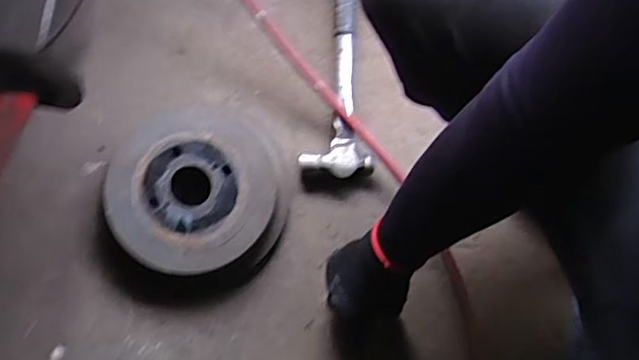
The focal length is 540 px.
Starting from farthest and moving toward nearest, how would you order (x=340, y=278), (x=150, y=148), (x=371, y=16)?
(x=150, y=148), (x=340, y=278), (x=371, y=16)

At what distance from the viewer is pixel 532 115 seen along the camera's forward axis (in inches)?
14.14

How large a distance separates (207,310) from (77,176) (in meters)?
0.257

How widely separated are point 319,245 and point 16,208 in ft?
1.342

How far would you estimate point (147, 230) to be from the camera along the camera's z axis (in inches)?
25.75

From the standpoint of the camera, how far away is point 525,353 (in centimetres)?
69.8

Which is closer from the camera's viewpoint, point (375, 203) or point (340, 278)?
point (340, 278)

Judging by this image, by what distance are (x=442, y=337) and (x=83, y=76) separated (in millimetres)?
597

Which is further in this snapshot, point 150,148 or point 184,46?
point 184,46

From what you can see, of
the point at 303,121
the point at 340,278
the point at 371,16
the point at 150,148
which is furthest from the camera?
the point at 303,121

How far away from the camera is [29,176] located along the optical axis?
714mm

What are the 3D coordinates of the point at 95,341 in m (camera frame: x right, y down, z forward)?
(-0.285, 0.205, 0.676)

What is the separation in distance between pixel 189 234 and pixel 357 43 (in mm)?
351

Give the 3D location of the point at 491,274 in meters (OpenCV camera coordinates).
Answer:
(0.226, 0.124, 0.723)

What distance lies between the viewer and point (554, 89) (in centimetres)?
34.5

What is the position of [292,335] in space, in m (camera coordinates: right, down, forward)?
(-0.035, 0.201, 0.695)

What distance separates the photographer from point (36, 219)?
2.318 ft

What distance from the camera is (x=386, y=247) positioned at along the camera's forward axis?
0.541 metres

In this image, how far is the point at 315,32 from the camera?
77.2cm

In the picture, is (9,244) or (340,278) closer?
(340,278)

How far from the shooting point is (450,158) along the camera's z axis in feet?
1.376

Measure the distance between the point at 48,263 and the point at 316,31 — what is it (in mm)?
483

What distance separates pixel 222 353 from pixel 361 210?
0.259m
